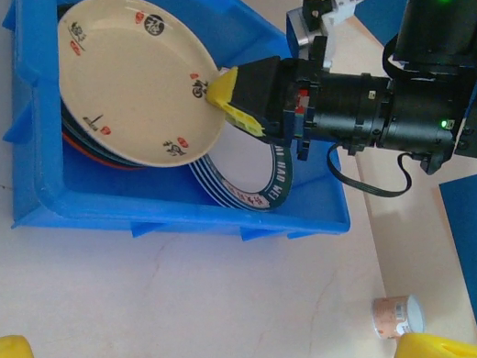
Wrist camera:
> The cream plate @ column 136, row 70 closer than 40cm to the fingertips? (Y/N)
Y
> Determine the displacement, expressed in the gripper frame, that brings the fingertips to the bright blue rectangular plastic bin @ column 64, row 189. Use cm. No need to be exact.
About 8cm left, 0cm up and 11cm forward.
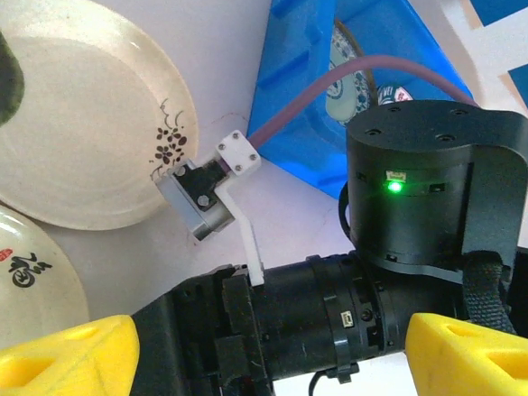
> The plastic bin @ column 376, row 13 closer than 30cm to the fingertips? (Y/N)
N
